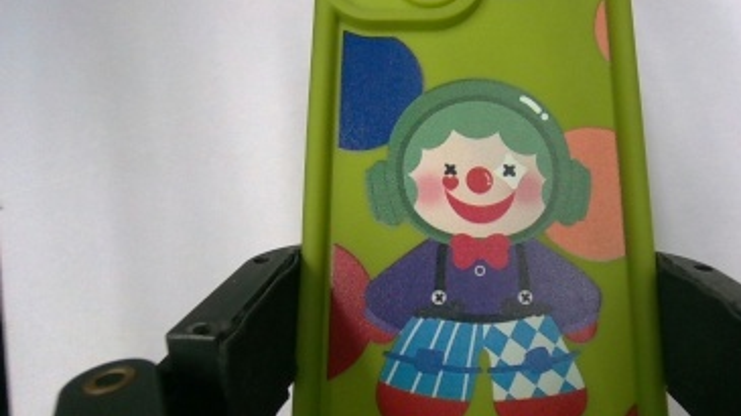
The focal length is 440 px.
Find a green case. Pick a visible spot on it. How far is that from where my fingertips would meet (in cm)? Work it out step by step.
Where the fingertips would meet: pixel (465, 265), depth ≈ 11.2 cm
Green case: pixel (480, 378), depth ≈ 8.0 cm
Ahead = object depth − fingertip depth = 8.0 − 11.2 = -3.2 cm
Right of the fingertips ≈ 0.0 cm
Down from the fingertips ≈ 1.9 cm
Straight-line distance = √(ahead² + right² + down²) = √((-3.2)² + 0.0² + 1.9²) = 3.7 cm
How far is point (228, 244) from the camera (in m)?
0.161
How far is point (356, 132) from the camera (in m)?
0.088
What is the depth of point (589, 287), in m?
0.082
